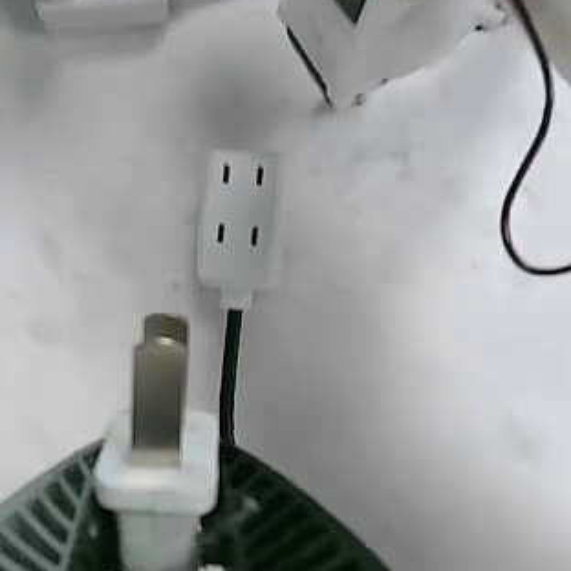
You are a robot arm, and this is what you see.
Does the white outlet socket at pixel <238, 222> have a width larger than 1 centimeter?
yes

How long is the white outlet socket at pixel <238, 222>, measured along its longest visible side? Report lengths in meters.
around 0.06 meters

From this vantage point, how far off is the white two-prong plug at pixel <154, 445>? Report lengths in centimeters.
around 11 centimeters

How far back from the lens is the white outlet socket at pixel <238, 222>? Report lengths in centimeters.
around 30 centimeters

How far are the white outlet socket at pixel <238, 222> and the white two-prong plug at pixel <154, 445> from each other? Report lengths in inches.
around 8 inches

